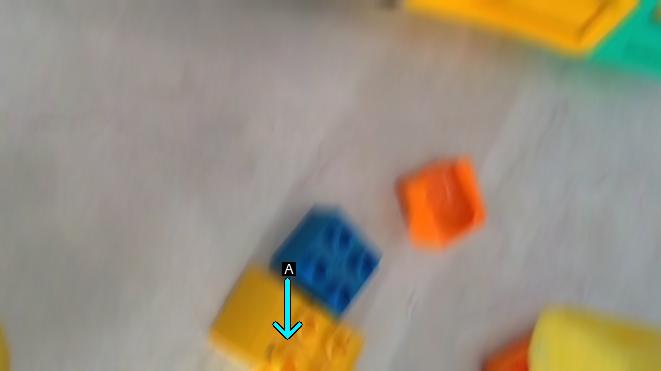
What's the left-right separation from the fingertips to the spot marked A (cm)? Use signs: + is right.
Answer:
0.9
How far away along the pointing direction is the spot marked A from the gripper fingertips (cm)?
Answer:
7.8
